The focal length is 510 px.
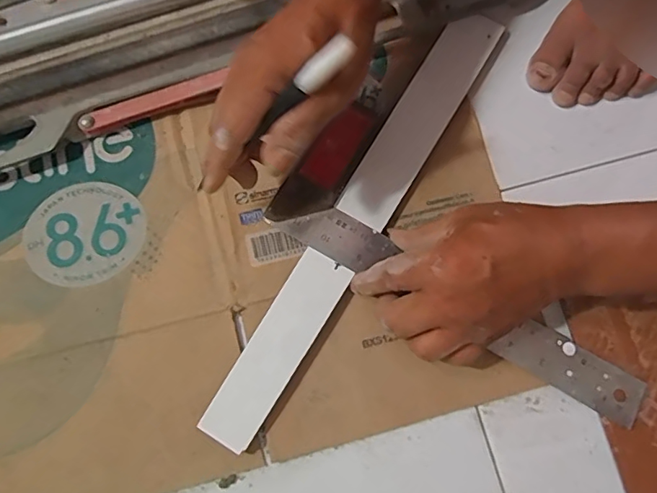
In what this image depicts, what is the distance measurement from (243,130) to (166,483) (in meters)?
0.25

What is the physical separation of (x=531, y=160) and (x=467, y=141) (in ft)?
0.18

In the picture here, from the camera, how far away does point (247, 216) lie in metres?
0.40

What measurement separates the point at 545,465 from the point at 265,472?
19.9 cm

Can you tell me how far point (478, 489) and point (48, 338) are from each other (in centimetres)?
32.7

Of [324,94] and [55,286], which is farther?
[55,286]

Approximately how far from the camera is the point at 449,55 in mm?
421

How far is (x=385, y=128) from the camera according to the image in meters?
0.41

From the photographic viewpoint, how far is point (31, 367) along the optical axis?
1.231 feet

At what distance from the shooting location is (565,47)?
1.355 ft

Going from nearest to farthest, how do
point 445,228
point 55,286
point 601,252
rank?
point 601,252 → point 445,228 → point 55,286

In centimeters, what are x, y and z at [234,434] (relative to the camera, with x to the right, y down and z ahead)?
(-6.4, 12.9, 35.6)

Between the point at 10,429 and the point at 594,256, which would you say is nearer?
the point at 594,256

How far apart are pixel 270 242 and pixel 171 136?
12.0 cm

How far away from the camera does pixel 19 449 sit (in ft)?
1.20

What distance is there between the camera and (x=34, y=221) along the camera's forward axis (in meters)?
0.40

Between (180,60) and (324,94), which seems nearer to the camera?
(324,94)

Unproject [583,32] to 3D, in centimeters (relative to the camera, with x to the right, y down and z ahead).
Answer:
(20.8, -17.4, 40.8)

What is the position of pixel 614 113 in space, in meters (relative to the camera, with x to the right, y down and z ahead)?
(0.243, -0.113, 0.425)

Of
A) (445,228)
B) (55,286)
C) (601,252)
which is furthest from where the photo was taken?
(55,286)

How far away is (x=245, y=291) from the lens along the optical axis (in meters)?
0.39

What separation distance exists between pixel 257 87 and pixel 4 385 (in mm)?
278

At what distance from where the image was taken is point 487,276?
308 mm
